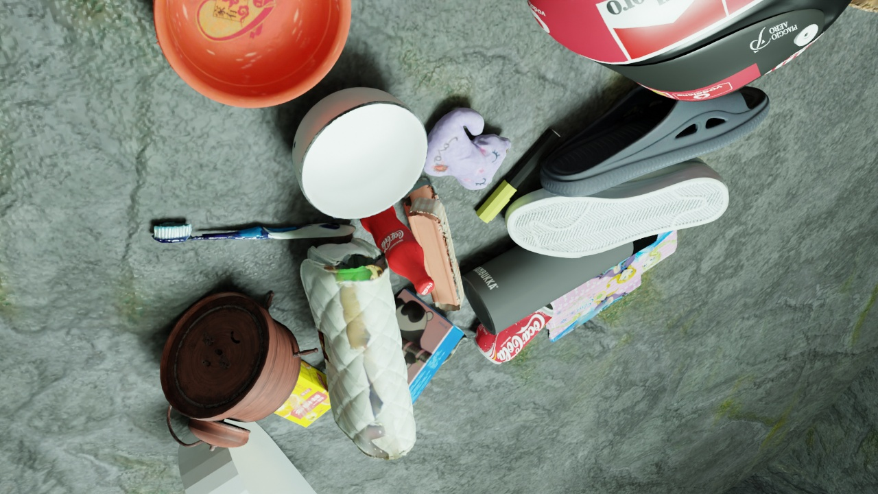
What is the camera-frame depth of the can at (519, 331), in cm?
84.9
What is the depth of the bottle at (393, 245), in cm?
59.9
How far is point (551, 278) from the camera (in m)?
0.743
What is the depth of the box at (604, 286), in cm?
94.2
